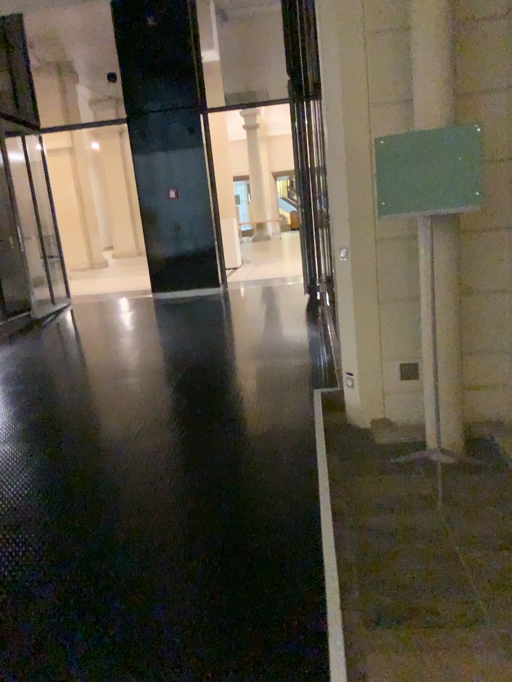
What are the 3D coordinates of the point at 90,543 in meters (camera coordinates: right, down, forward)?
(-0.78, 0.96, 2.67)

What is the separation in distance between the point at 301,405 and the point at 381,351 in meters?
0.67

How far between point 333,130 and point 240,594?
2687 mm

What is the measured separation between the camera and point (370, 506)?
2.88m

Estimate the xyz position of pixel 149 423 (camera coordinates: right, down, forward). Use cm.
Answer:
(-75, 59, 395)

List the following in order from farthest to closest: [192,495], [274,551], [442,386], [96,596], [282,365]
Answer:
[282,365]
[442,386]
[192,495]
[274,551]
[96,596]

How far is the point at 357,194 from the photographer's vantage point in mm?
3547

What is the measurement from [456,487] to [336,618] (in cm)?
119

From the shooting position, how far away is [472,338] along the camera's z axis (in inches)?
146

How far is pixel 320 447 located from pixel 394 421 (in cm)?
98

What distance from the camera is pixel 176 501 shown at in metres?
2.96

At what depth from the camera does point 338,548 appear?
99.7 inches

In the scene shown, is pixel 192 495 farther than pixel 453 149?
Yes

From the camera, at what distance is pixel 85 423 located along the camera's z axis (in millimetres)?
4047

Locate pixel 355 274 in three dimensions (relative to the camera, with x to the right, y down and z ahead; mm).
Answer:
(637, -422, 3699)

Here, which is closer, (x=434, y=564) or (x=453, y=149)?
(x=434, y=564)

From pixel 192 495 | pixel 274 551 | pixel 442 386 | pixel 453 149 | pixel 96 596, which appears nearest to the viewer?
pixel 96 596

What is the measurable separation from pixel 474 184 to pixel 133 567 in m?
2.36

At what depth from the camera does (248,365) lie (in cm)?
482

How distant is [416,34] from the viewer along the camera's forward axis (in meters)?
2.89

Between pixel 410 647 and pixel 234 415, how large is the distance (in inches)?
84.6

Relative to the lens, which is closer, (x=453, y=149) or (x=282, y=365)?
(x=453, y=149)

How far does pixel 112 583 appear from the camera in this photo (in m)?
2.37
